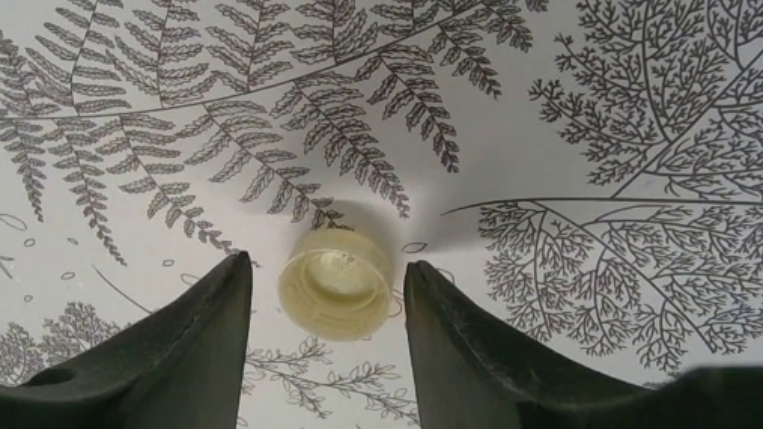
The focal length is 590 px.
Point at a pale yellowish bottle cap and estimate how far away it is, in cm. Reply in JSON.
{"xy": [336, 279], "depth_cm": 16.3}
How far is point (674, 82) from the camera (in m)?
0.124
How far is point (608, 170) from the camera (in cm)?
13.7
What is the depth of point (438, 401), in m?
0.100
